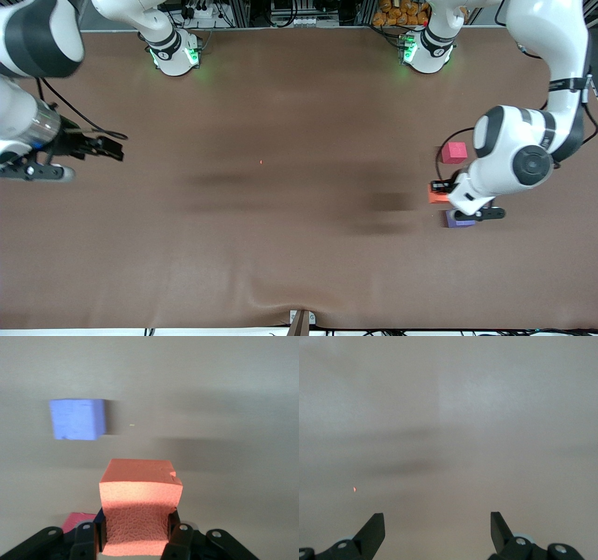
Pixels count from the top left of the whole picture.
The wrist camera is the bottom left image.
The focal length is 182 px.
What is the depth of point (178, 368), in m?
0.288
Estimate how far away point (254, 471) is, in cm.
33.9
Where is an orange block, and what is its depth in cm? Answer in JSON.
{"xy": [140, 495], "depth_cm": 13.1}
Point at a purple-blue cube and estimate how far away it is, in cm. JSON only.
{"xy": [76, 419], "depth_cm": 26.1}
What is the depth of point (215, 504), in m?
0.363
